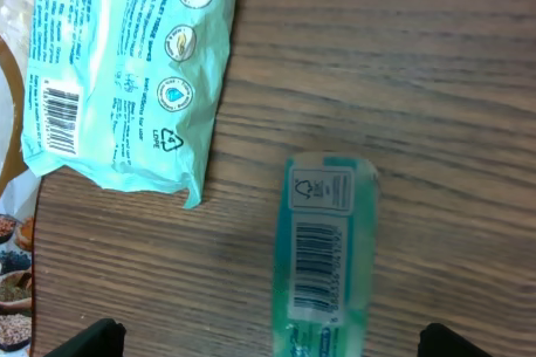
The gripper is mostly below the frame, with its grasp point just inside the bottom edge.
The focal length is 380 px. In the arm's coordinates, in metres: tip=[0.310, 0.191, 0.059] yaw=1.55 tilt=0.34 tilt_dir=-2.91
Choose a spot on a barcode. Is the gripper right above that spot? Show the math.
Barcode: pixel (316, 290)
Where the gripper would land: (286, 312)
Gap right in the image ~ 0.009 m
Gap up in the image ~ 0.007 m
Image right, in the arm's axes = (cos(yaw), sin(yaw)) = (cos(1.55), sin(1.55)) = (0.021, 1.000)
Image up, in the arm's axes = (-sin(yaw), cos(yaw)) = (-1.000, 0.021)
Move = gap right * image right + gap up * image up = 0.009 * (0.021, 1.000) + 0.007 * (-1.000, 0.021) = (-0.007, 0.009) m
Target = tip + move = (0.310, 0.191) + (-0.007, 0.009) = (0.303, 0.200) m
Length of the move = sqrt((-0.007)**2 + 0.009**2) = 0.011 m
Lined up (within 0.02 m)? 0.011 < 0.02, so yes
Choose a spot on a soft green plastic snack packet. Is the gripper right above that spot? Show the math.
Soft green plastic snack packet: pixel (129, 49)
Where the gripper would land: (286, 312)
Gap right in the image ~ -0.059 m
Gap up in the image ~ 0.085 m
Image right, in the arm's axes = (cos(yaw), sin(yaw)) = (cos(1.55), sin(1.55)) = (0.021, 1.000)
Image up, in the arm's axes = (-sin(yaw), cos(yaw)) = (-1.000, 0.021)
Move = gap right * image right + gap up * image up = -0.059 * (0.021, 1.000) + 0.085 * (-1.000, 0.021) = (-0.086, -0.057) m
Target = tip + move = (0.310, 0.191) + (-0.086, -0.057) = (0.224, 0.134) m
Length of the move = sqrt((-0.086)**2 + (-0.057)**2) = 0.103 m
Lined up (within 0.02 m)? 0.103 >= 0.02, so no
